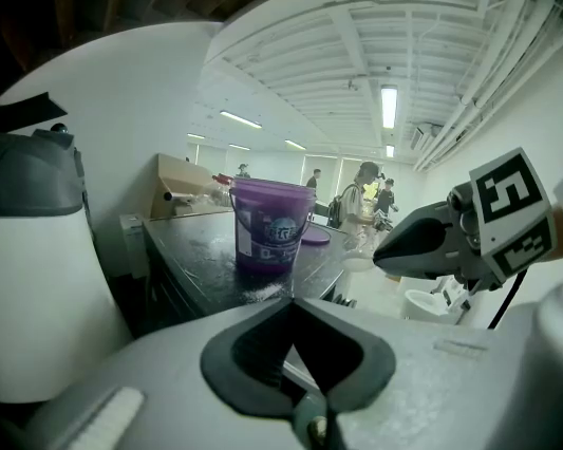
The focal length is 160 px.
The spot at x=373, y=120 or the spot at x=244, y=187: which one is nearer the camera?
The spot at x=244, y=187.
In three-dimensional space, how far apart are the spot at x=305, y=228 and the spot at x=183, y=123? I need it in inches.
58.4 inches.
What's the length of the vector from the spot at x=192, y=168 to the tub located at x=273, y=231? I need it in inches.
54.5 inches.
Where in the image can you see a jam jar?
Not found.
